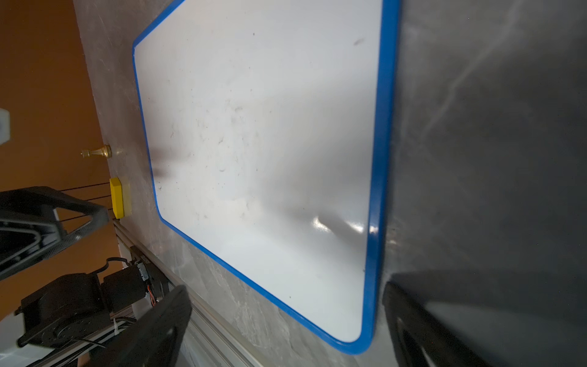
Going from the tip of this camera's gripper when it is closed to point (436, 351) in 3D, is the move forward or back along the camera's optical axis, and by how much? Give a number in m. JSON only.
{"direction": "back", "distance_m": 0.031}

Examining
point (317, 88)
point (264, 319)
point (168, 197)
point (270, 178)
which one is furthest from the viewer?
point (168, 197)

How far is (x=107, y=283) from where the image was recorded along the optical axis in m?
0.36

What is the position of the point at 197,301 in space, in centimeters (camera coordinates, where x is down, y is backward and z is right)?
(14.7, -26.8, -11.8)

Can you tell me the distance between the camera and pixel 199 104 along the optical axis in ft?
0.58

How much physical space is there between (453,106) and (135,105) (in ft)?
1.19

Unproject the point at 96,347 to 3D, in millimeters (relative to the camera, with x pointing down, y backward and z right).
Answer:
(250, -328, -306)

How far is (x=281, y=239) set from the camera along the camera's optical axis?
0.460 ft

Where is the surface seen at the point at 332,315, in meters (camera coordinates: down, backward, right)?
(0.076, -0.123, 0.026)

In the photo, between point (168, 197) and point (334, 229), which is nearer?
point (334, 229)

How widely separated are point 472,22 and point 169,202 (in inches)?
11.90

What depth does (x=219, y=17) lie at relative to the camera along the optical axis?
140mm

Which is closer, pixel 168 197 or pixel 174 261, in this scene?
pixel 168 197

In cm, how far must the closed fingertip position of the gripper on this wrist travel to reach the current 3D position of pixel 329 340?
5.9

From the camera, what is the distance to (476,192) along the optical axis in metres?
0.07

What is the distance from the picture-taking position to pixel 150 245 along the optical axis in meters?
0.37

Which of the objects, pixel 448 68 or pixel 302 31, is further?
pixel 302 31

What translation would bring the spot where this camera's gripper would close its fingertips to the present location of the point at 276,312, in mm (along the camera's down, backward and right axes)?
(45, -64, -10)

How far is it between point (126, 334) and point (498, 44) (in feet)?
0.48

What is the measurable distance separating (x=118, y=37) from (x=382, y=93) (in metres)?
0.38

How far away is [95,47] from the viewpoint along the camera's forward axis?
392 mm

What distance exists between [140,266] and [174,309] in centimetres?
40.7

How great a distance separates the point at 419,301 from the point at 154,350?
0.350 feet

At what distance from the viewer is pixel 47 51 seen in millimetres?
466

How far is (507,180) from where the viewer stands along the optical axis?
0.07 m

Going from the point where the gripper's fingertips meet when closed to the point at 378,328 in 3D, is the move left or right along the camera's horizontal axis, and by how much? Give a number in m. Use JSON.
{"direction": "right", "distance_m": 0.046}

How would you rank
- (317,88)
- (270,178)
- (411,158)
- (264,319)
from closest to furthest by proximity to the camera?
(411,158) → (317,88) → (270,178) → (264,319)
